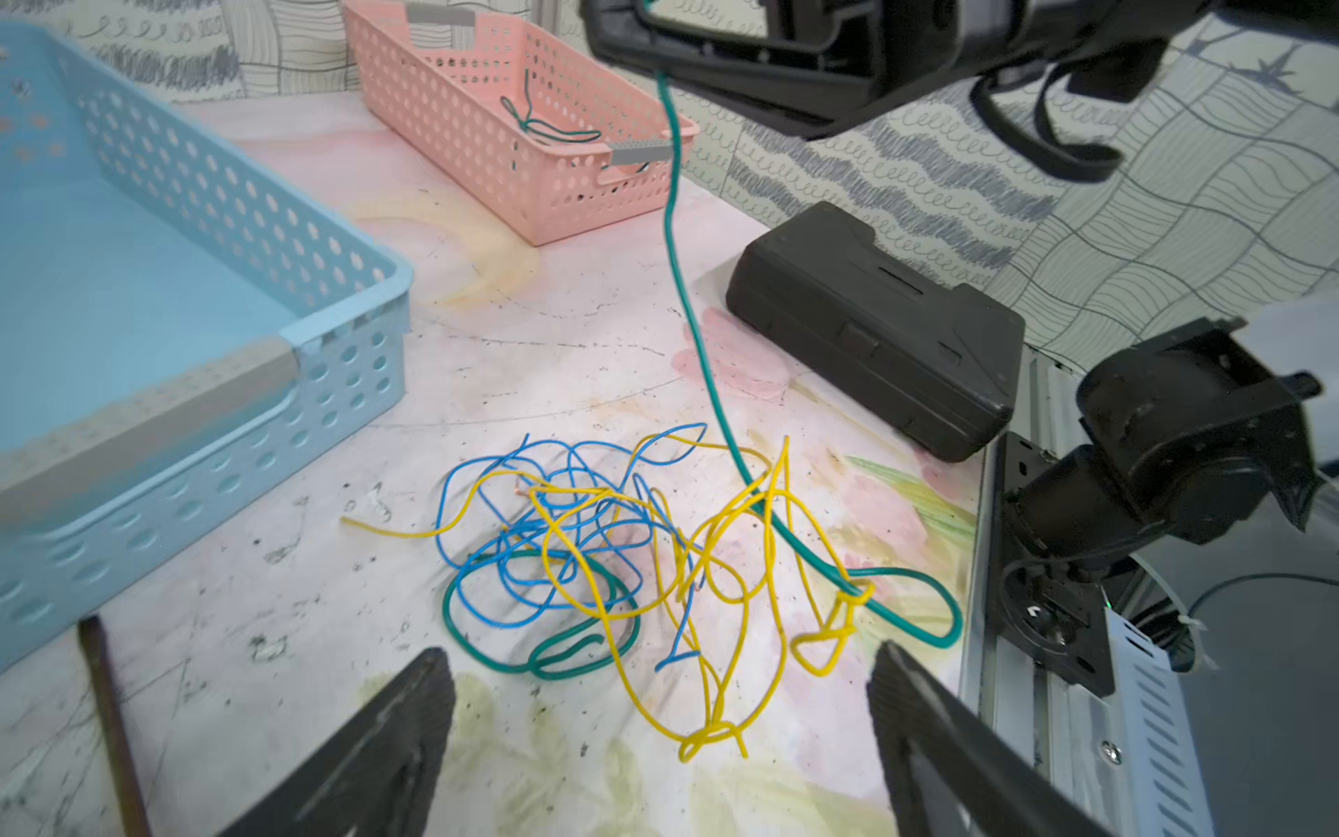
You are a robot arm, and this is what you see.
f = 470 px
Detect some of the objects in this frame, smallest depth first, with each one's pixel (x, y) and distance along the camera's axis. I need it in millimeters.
1. brown wooden stick: [127, 795]; 145 mm
2. yellow string: [818, 651]; 244 mm
3. blue string: [591, 529]; 252 mm
4. black plastic case: [937, 363]; 345 mm
5. pink plastic basket: [445, 102]; 391 mm

